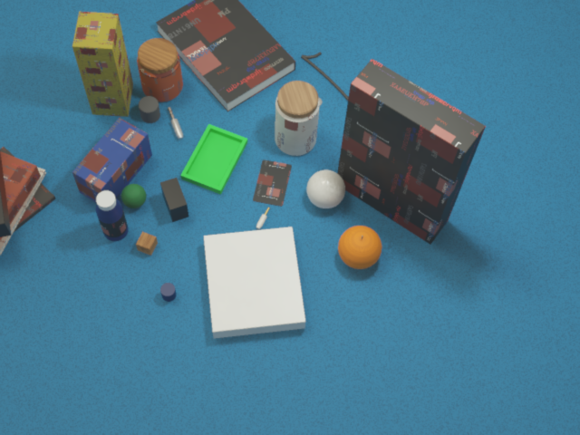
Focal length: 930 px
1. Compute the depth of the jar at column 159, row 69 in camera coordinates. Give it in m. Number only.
1.63
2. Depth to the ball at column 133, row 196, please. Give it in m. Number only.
1.58
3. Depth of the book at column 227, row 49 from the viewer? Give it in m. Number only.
1.74
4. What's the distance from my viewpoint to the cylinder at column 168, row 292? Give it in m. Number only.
1.52
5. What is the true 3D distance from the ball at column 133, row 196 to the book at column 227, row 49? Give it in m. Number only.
0.35
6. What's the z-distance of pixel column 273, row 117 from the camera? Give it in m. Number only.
1.71
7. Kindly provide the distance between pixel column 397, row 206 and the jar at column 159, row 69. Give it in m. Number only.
0.48
